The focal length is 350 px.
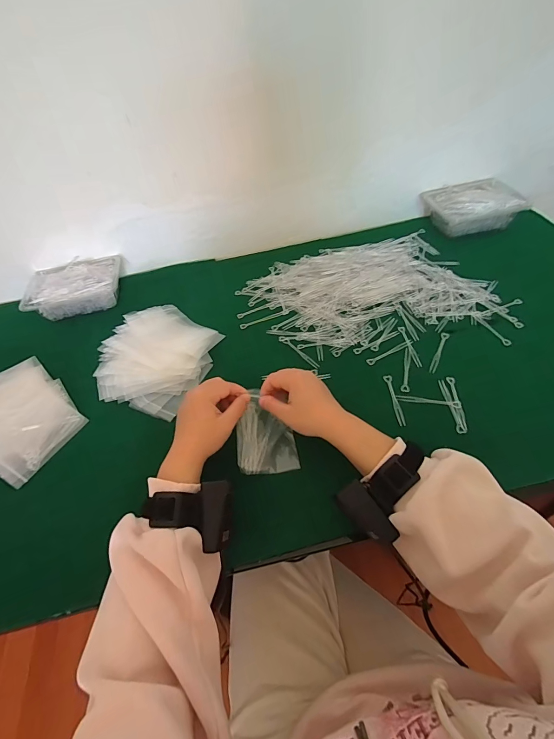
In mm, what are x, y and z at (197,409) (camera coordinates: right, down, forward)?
(-95, 47, 421)

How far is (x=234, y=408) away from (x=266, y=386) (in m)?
0.051

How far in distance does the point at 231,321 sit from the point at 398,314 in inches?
11.52

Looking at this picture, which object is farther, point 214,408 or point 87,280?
point 87,280

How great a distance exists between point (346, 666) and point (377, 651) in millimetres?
49

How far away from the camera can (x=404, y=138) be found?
2.409 ft

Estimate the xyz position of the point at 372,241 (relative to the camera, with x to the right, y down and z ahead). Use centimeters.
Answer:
(20.2, -27.0, 74.7)

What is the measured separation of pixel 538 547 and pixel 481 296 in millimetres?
435

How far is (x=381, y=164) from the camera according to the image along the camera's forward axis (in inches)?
28.97

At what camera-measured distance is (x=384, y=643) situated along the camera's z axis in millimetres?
496

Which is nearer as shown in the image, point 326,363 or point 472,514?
point 472,514

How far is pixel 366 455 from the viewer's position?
39.9cm

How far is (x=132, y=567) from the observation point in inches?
13.23

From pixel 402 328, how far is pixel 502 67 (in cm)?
60.8

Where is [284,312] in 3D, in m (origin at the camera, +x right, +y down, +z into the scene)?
(0.014, -0.103, 0.636)

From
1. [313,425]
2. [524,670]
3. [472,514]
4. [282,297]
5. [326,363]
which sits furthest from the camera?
[282,297]

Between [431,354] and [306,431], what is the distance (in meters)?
0.254

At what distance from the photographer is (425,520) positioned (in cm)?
34.4

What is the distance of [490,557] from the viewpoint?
0.326 meters

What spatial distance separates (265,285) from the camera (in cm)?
68.9

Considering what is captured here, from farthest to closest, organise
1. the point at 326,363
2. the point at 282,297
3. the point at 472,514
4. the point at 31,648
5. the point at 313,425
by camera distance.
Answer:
1. the point at 31,648
2. the point at 282,297
3. the point at 326,363
4. the point at 313,425
5. the point at 472,514

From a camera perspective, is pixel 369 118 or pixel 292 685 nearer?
pixel 292 685

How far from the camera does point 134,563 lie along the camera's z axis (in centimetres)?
33.6
